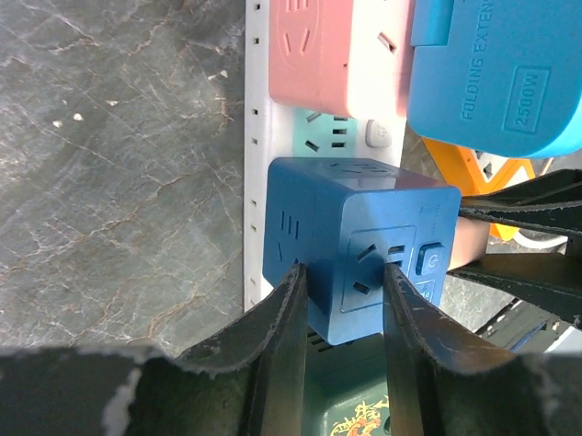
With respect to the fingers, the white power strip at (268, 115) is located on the left.
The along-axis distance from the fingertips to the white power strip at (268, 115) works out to 5.8cm.
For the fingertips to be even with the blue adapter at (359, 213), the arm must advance 0.5cm.
